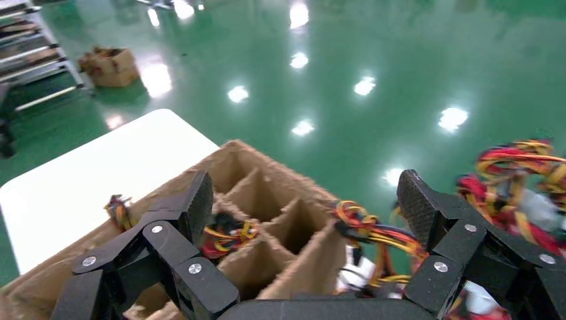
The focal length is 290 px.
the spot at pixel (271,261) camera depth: 0.44 m
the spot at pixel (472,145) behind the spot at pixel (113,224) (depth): 1.42 m
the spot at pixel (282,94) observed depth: 2.54 m
